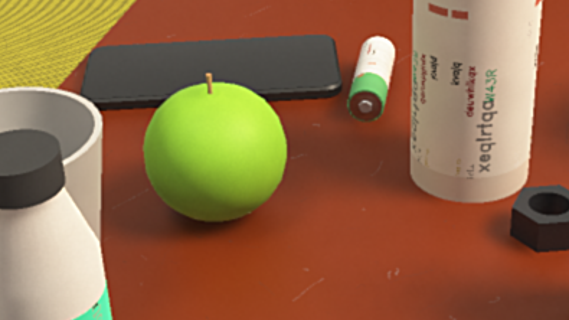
[INFO] depth separation the nut at column 548, row 218 to the battery at column 370, row 80: 4.8 in
[INFO] the bottle at column 42, row 276 depth estimate: 15.4 in
[INFO] the point at column 381, row 280 camera distance: 21.7 in
